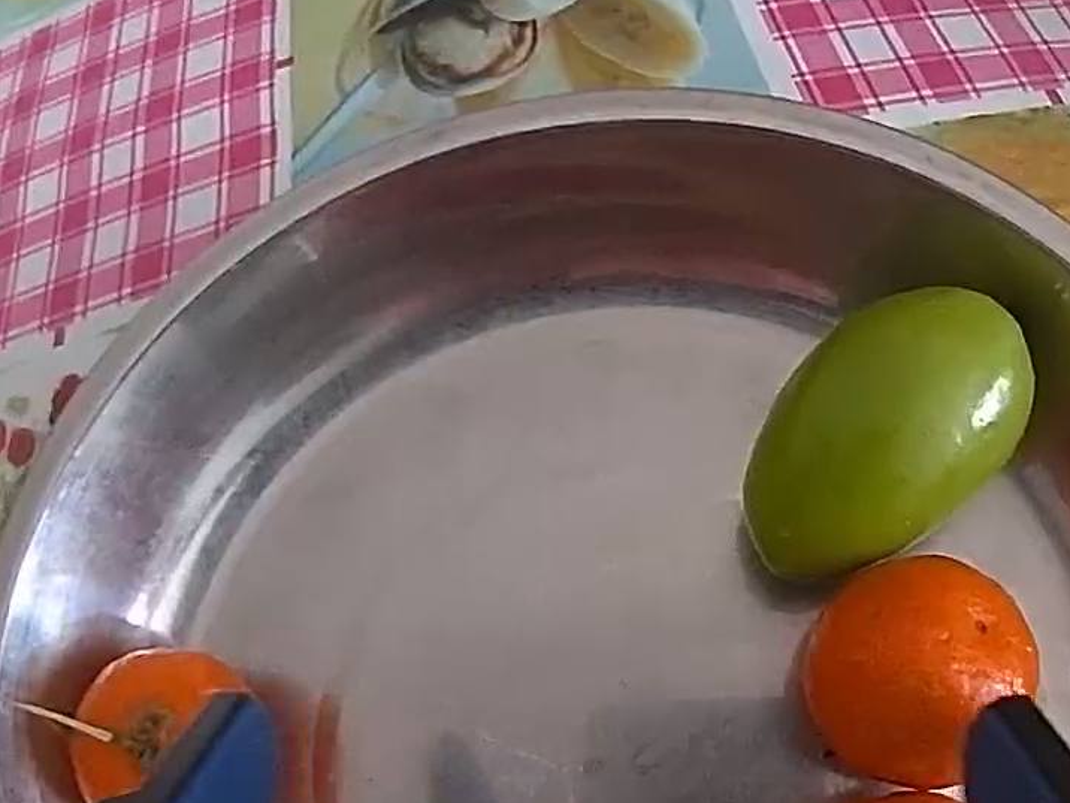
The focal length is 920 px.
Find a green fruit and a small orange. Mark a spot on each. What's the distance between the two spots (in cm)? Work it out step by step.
Green fruit: pixel (906, 407), depth ≈ 13.8 cm
Small orange: pixel (913, 643), depth ≈ 12.7 cm
Offset across the image ≈ 3.5 cm
Depth offset = 13.8 - 12.7 = 1.1 cm
Distance = √(offset across the image² + depth offset²) = √(3.5² + 1.1²) = 3.7 cm
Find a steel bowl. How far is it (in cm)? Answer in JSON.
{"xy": [416, 455], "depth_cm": 17.5}
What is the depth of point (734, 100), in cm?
16.0
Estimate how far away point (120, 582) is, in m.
0.158
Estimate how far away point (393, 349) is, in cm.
17.8
